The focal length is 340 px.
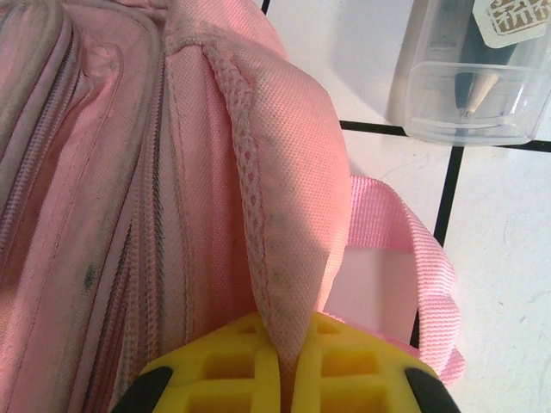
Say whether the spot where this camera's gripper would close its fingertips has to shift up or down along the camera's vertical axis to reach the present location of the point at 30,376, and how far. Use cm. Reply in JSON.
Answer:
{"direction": "down", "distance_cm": 2.1}

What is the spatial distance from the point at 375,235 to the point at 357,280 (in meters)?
0.019

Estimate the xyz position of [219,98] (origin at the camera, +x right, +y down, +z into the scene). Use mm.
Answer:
(-16, -32, 100)

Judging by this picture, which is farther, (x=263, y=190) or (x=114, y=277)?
(x=114, y=277)

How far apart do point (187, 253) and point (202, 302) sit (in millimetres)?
14

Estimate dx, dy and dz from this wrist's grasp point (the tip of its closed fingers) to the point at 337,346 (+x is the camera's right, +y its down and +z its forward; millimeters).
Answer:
(12, -5, -21)

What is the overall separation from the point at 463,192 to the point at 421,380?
3.27 inches

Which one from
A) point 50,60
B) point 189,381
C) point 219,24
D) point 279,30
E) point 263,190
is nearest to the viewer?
point 189,381

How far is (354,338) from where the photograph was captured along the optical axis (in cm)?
7.6

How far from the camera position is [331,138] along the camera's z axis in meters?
0.090

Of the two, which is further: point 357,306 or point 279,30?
point 279,30

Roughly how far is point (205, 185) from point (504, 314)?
0.343 feet

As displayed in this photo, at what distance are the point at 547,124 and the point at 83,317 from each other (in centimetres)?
16.8

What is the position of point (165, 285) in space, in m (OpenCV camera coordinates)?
(-0.030, 0.021, 0.095)

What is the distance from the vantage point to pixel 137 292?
9.8cm

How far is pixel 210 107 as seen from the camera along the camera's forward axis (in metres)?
0.100

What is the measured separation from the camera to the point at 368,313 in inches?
4.97

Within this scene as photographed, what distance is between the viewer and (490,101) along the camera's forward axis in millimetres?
121

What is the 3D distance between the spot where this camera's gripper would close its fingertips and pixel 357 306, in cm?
4.6

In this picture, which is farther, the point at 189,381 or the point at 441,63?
the point at 441,63

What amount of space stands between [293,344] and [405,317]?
6.5 cm

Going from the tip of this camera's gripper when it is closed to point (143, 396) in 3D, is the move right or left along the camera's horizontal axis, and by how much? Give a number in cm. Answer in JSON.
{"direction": "left", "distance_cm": 2.3}

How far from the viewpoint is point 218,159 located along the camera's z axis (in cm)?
9.8

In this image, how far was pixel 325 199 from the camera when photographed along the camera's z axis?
3.28 inches

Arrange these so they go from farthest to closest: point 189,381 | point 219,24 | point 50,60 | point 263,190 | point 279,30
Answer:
1. point 279,30
2. point 50,60
3. point 219,24
4. point 263,190
5. point 189,381

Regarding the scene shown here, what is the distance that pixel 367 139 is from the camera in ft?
0.457

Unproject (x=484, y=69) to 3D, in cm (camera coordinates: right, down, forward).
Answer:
(7.6, -5.0, 12.2)
